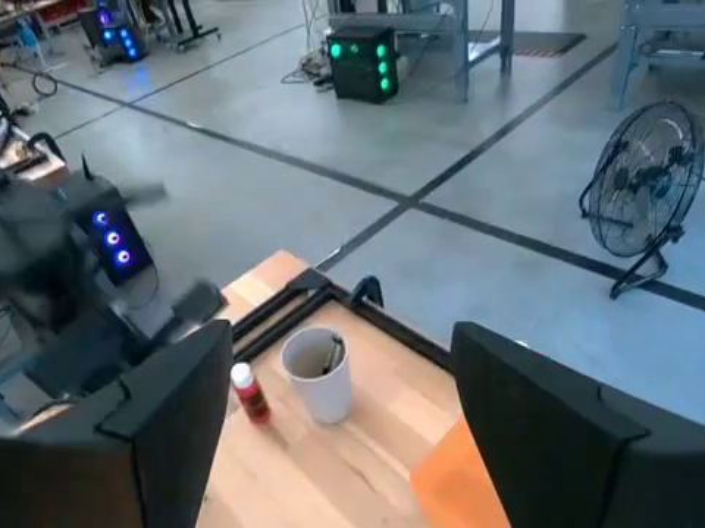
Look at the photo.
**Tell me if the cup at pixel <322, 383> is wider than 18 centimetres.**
No

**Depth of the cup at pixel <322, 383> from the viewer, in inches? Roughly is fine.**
23

